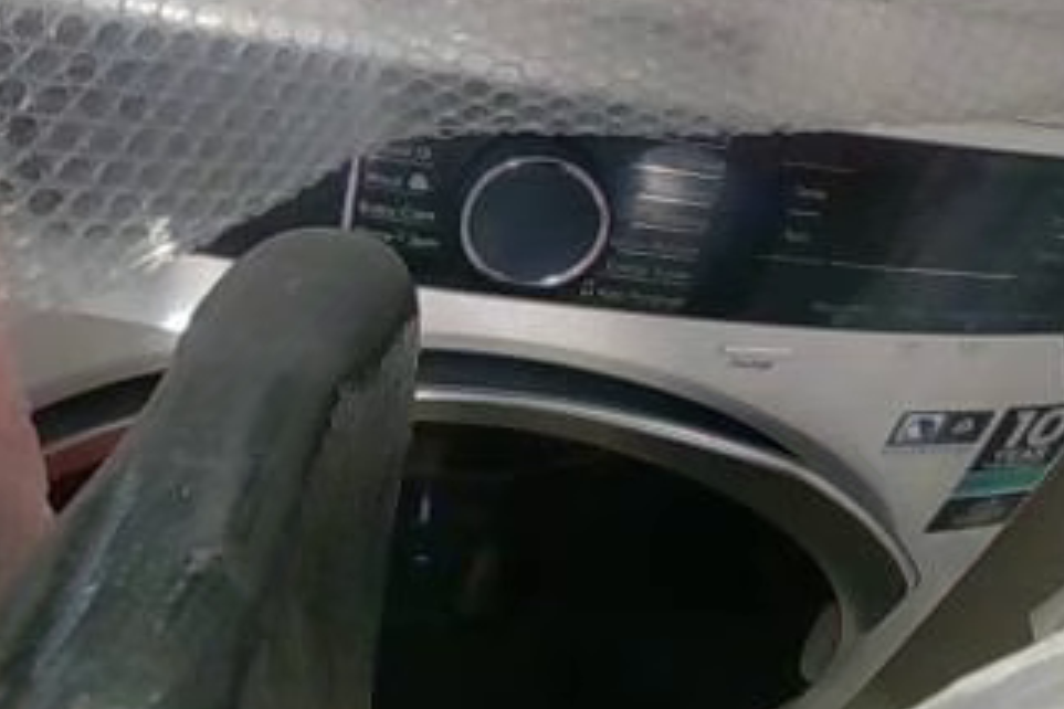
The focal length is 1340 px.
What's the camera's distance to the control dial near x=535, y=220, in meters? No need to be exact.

0.46 meters.

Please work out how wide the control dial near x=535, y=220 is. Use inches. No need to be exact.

2 inches.

